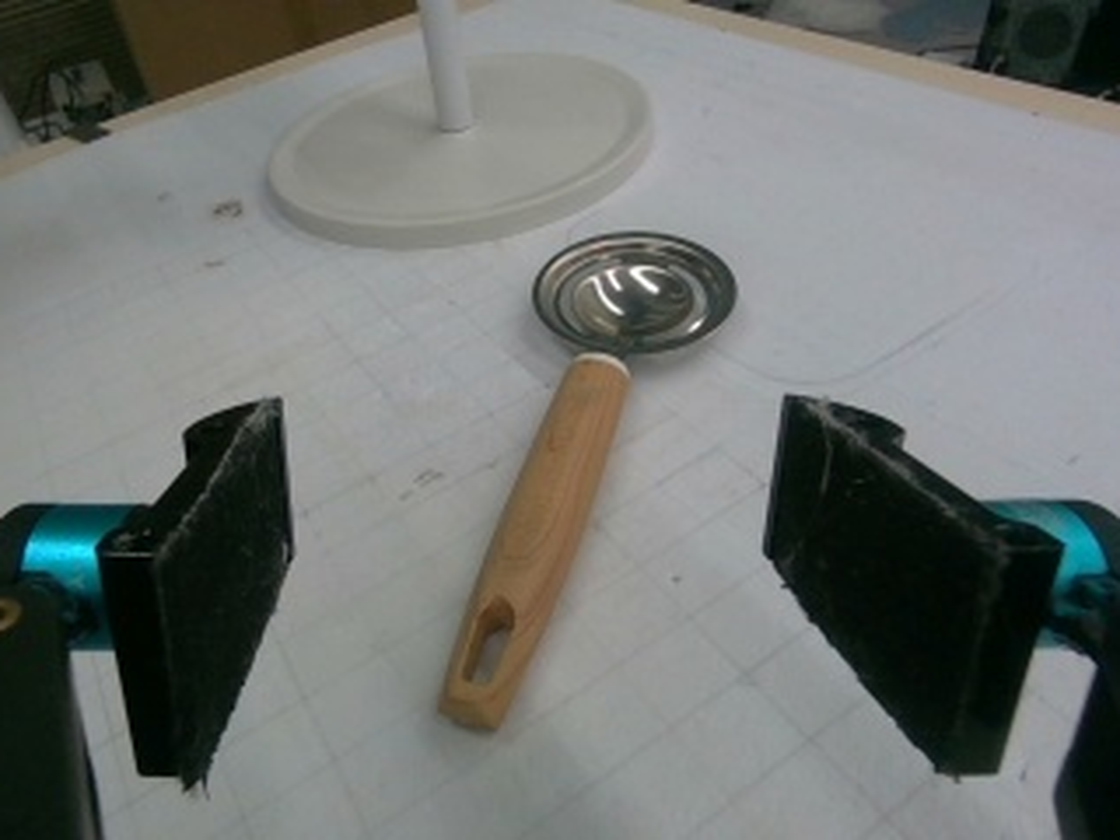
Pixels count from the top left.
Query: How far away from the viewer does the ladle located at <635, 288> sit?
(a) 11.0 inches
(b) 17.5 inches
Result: a
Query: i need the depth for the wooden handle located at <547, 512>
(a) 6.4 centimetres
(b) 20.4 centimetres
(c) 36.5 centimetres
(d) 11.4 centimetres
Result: b
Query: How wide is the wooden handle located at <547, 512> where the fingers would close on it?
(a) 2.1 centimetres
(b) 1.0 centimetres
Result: a
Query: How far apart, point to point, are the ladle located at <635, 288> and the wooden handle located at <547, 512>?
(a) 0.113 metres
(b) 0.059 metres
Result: a
